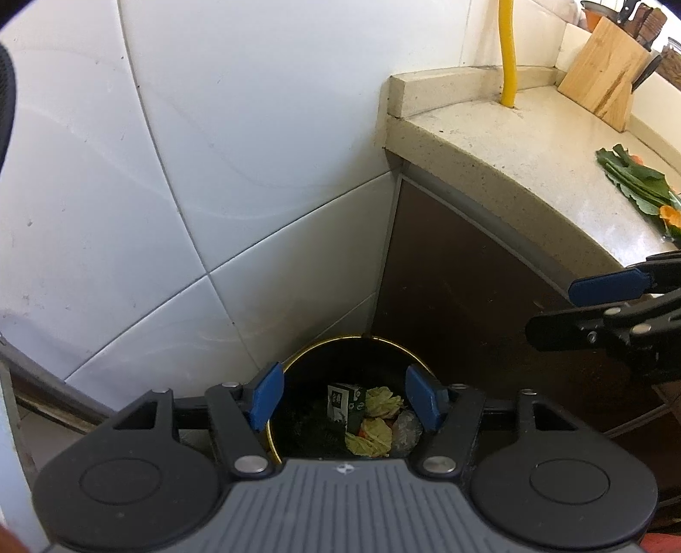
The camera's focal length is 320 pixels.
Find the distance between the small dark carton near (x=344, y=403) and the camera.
Somewhere near 482 mm.
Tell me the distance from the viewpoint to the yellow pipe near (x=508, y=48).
About 279 mm.
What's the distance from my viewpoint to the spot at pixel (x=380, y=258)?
Roughly 456 mm from the viewpoint.
